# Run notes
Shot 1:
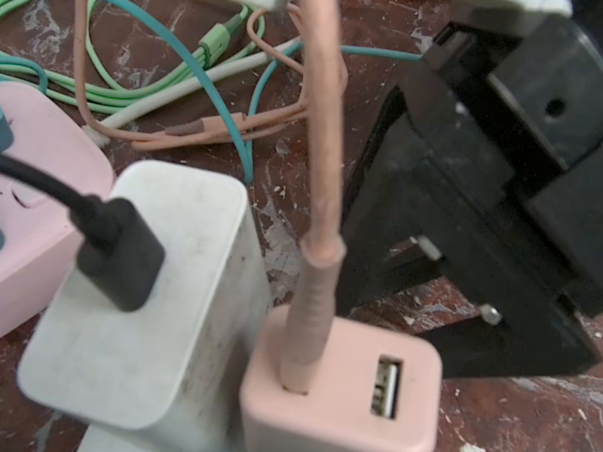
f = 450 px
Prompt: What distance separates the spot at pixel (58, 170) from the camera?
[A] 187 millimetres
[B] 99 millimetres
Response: A

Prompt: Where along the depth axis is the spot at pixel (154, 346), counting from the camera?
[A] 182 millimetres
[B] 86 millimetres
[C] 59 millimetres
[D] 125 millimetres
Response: B

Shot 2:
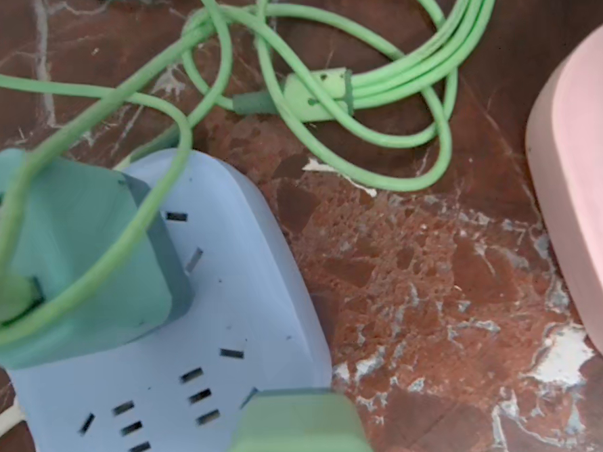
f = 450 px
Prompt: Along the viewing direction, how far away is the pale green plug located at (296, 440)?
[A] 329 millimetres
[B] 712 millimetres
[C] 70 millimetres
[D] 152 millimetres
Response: C

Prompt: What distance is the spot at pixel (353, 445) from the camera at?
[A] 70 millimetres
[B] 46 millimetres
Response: A

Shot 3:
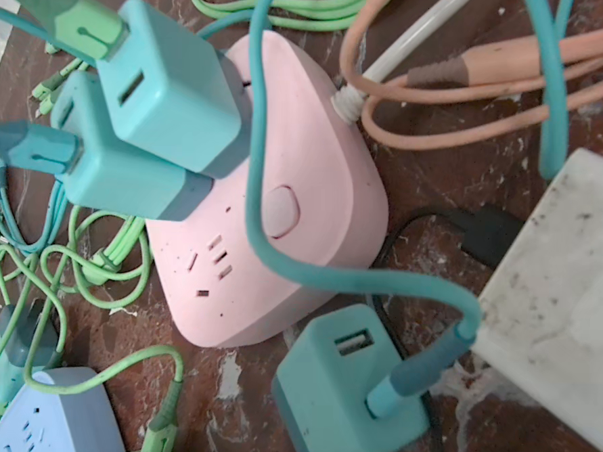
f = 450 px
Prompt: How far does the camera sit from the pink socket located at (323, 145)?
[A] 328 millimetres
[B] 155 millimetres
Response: B

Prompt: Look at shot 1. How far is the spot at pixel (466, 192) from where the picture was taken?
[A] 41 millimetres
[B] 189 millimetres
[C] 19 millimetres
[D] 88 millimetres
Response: D

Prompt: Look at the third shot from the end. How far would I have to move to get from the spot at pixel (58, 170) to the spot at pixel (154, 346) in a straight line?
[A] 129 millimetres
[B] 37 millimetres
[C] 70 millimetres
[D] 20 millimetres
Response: A

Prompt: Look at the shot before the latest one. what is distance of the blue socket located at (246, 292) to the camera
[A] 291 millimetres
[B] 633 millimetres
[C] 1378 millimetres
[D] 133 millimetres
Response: D

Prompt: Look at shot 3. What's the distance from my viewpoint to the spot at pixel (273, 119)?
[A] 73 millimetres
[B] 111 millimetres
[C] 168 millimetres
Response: C

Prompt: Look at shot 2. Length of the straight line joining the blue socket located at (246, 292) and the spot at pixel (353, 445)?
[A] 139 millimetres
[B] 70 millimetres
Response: B

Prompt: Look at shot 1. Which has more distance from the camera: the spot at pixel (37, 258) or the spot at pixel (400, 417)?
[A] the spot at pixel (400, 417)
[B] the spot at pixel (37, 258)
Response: B

